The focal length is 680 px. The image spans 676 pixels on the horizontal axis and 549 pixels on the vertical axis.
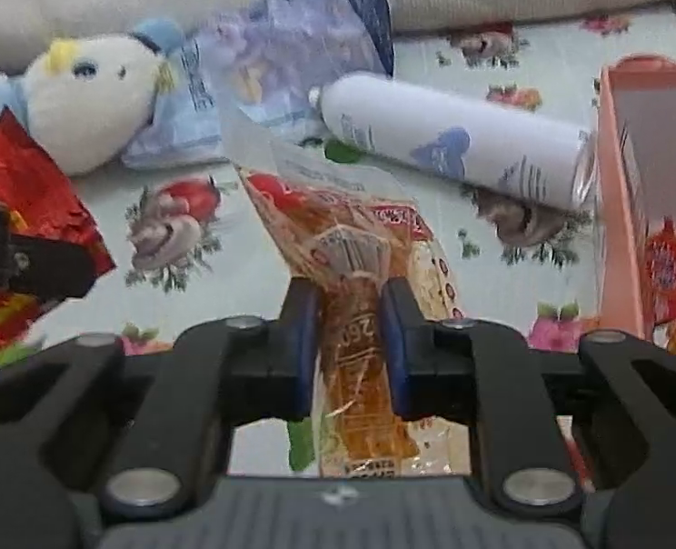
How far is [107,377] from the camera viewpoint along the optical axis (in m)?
0.087

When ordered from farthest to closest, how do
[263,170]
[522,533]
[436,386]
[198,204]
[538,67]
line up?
[538,67] → [198,204] → [263,170] → [436,386] → [522,533]

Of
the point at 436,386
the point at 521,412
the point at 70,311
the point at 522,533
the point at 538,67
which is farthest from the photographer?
the point at 538,67

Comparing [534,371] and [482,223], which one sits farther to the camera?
[482,223]

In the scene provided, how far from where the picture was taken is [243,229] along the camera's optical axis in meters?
0.481

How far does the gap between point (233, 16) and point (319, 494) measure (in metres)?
0.580

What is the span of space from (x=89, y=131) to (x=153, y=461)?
1.596 feet

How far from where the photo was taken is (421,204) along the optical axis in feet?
1.551

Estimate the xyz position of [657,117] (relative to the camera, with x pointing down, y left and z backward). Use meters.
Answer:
(-0.086, -0.191, -0.363)

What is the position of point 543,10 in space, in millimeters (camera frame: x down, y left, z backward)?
(-260, -210, -620)

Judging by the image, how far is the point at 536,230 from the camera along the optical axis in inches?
17.25

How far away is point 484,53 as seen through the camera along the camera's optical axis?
1.989ft

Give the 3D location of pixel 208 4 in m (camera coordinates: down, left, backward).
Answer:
(-0.268, 0.132, -0.632)

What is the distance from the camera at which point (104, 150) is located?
51.7cm

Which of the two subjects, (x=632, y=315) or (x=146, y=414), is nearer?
(x=146, y=414)

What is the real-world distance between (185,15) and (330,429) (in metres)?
0.592

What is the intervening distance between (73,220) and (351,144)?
0.307 m

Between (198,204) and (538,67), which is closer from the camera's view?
(198,204)

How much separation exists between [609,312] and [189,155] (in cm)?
35.3

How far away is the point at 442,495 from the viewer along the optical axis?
2.44 inches

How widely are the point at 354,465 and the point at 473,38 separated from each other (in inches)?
23.00

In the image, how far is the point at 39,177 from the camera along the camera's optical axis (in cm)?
25.0

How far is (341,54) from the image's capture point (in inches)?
20.57
